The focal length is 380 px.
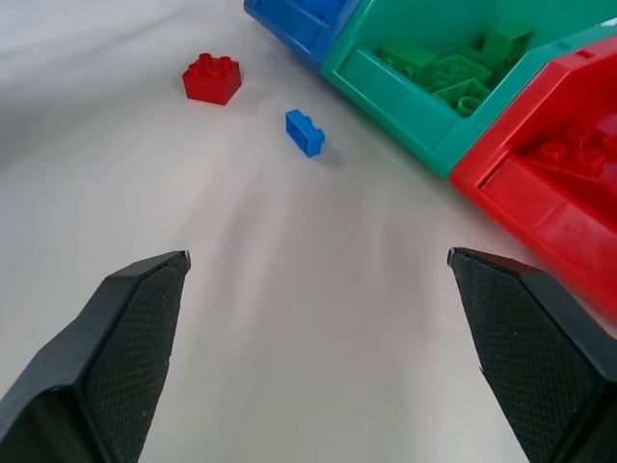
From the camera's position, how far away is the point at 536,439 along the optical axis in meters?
0.07

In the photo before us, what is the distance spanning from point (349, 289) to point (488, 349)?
0.10 meters

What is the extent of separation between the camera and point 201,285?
17.9 centimetres

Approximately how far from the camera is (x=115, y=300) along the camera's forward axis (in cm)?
6.7

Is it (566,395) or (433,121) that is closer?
(566,395)

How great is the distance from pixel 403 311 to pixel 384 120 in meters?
0.11

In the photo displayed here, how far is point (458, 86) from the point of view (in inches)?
8.36

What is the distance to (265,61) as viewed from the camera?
312 mm

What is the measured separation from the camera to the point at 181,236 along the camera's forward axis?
19.7 cm

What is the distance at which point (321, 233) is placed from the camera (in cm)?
19.9

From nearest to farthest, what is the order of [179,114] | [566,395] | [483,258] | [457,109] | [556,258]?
[566,395] → [483,258] → [556,258] → [457,109] → [179,114]

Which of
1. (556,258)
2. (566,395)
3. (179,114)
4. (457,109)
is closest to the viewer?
(566,395)

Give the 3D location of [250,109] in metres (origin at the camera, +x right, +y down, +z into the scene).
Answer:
(-0.037, -0.085, 0.268)

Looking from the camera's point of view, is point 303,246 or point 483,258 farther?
point 303,246

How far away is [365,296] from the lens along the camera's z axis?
0.17 metres

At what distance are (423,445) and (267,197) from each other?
140 mm

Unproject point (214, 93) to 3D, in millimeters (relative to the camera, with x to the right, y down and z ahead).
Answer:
(-62, -96, 266)

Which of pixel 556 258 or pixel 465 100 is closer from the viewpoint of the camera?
pixel 556 258

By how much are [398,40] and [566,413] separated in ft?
0.81

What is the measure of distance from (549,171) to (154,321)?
170 mm

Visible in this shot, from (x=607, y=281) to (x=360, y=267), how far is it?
101mm

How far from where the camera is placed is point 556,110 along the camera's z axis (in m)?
0.17

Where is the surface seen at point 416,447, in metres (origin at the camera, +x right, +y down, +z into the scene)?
(0.040, 0.077, 0.134)
